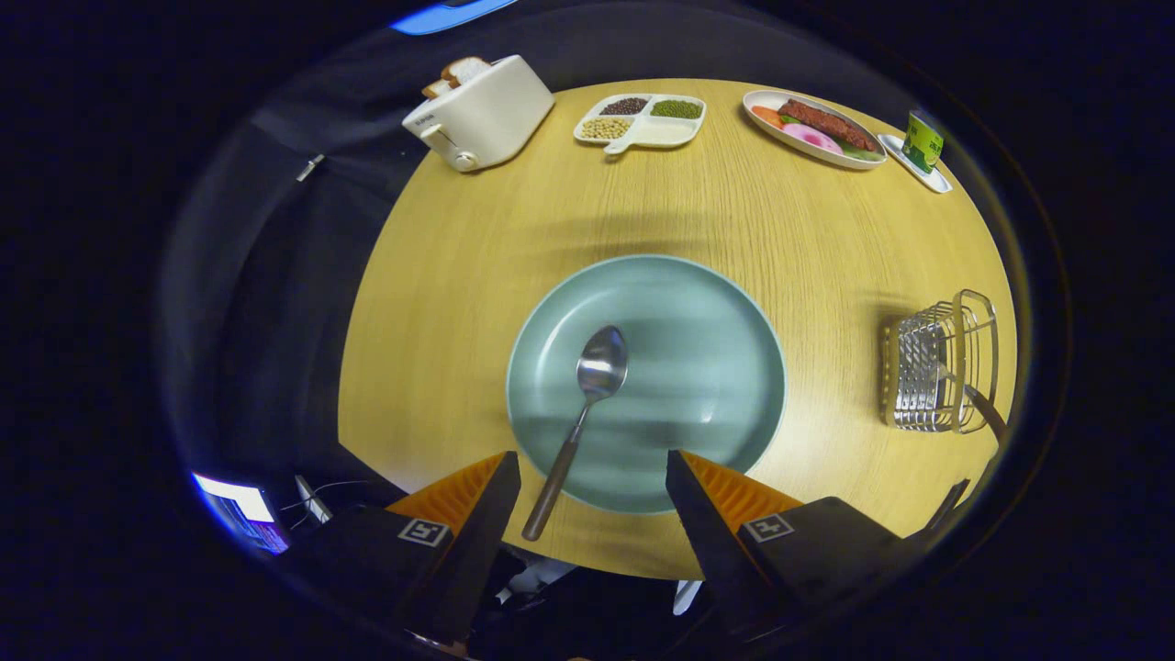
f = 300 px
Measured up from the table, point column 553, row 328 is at 1.6 centimeters.
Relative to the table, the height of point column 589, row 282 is 2.5 centimeters.
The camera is 23.2 centimeters above the table.
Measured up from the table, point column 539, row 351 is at 1.6 centimeters.
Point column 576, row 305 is 1.6 centimeters above the table.
